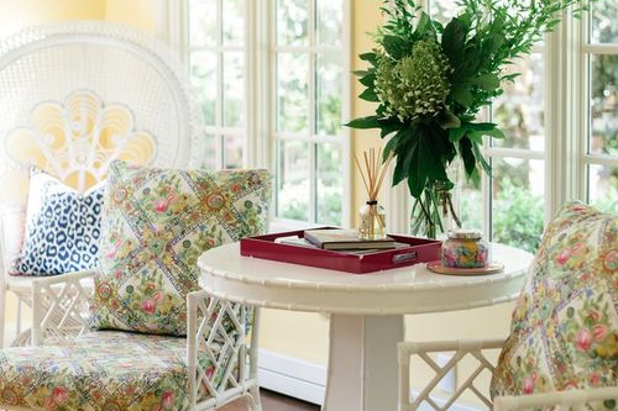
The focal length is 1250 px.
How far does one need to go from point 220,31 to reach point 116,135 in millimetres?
663

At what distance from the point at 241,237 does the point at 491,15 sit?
1063 mm

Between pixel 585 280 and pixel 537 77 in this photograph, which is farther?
pixel 537 77

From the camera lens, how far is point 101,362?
11.1 feet

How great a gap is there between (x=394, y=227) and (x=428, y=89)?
3.80ft

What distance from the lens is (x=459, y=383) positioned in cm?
419

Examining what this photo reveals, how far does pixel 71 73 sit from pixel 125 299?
1680mm

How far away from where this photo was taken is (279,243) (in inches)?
127

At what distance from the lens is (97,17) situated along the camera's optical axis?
223 inches

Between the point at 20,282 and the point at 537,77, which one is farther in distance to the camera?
the point at 20,282

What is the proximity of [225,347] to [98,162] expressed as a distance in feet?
6.28

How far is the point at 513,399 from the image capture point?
93.5 inches

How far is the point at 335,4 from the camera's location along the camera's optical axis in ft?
15.1

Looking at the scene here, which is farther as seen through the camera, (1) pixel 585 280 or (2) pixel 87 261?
(2) pixel 87 261

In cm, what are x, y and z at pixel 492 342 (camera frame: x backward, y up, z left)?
(-296, -32, -43)

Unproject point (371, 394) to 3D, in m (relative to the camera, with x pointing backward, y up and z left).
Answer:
(-3.23, -0.49, -0.16)

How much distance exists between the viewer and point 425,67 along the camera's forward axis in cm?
324

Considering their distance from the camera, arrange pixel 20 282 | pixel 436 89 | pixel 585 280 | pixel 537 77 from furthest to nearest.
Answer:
pixel 20 282, pixel 537 77, pixel 436 89, pixel 585 280

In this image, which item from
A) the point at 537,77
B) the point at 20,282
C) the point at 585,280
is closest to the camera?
the point at 585,280

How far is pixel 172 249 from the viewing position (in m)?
3.75

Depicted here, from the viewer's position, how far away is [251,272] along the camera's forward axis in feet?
10.1

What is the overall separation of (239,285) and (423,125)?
0.72 m

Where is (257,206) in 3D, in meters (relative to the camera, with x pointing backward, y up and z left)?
(-3.76, 0.00, 0.15)
